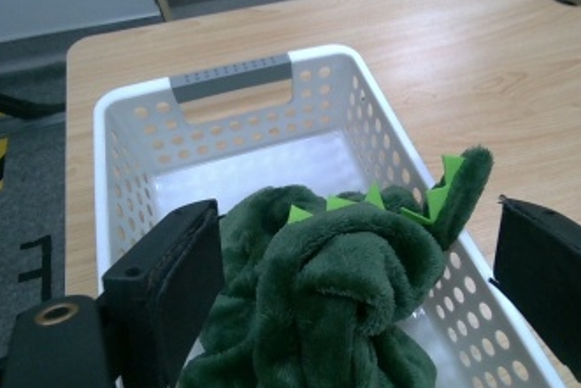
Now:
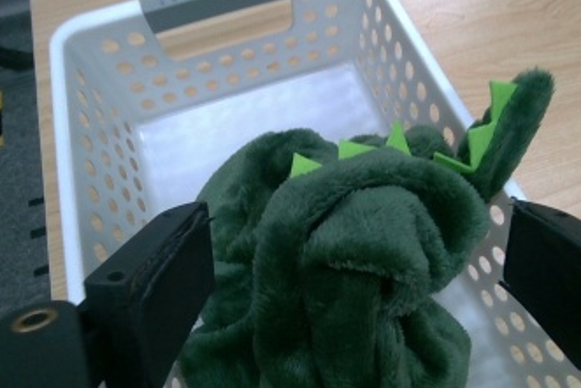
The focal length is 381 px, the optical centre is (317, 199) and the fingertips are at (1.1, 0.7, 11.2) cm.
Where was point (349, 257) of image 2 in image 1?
[332, 284]
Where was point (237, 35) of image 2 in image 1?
[244, 105]
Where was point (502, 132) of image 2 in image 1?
[454, 193]
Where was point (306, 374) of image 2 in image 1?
[295, 383]
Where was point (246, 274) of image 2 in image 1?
[245, 306]
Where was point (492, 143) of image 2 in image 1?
[446, 201]
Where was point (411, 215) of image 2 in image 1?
[381, 254]
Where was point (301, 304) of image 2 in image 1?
[293, 323]
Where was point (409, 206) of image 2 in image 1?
[380, 247]
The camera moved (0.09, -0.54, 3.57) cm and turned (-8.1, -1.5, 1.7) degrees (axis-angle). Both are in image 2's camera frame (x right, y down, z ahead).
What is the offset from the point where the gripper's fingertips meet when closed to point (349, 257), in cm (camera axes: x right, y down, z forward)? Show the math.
Match in image 1: (332, 284)
Lens distortion: small
Without the rotation = (332, 284) rotated by (8.1, 1.5, -1.7) degrees = (343, 228)
Shift in y = 228 - 257 = -29 px
Pixels from centre = 228 - 199 = 29 px
Depth = (focal length * move down - pixels from centre * move ahead) / shift = (381 * (-0.54) - 29 * 3.57) / (-29) = (-205.74 - 103.53) / (-29) = -309.27 / (-29) = 10.7 cm
Right of the camera = (x - centre x) * depth / focal length = (349 - 317) * 10.7 / 381 = 0.9 cm
Down from the camera = (y - centre y) * depth / focal length = (257 - 199) * 10.7 / 381 = 1.6 cm
From the fingertips = (right, down, depth) - fingertips = (0.9, 1.6, 10.7) - (1.1, 0.7, 11.2) = (-0.2, 0.9, -0.5) cm
Is that point where the fingertips would close? yes
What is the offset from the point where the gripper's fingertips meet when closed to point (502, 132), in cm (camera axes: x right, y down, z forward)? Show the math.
Match in image 1: (454, 193)
Lens distortion: small
Without the rotation = (454, 193) rotated by (8.1, 1.5, -1.7) degrees = (466, 134)
Shift in x = 466 - 502 = -36 px
Pixels from centre = 466 - 317 = 149 px
Depth = (focal length * move right - pixels from centre * move ahead) / shift = (381 * 0.09 - 149 * 3.57) / (-36) = (34.29 - 531.93) / (-36) = -497.64 / (-36) = 13.8 cm
Right of the camera = (x - centre x) * depth / focal length = (502 - 317) * 13.8 / 381 = 6.7 cm
Down from the camera = (y - centre y) * depth / focal length = (132 - 199) * 13.8 / 381 = -2.4 cm
From the fingertips = (right, down, depth) - fingertips = (6.7, -2.4, 13.8) - (1.1, 0.7, 11.2) = (5.6, -3.1, 2.6) cm
Is that point where the fingertips would close? no
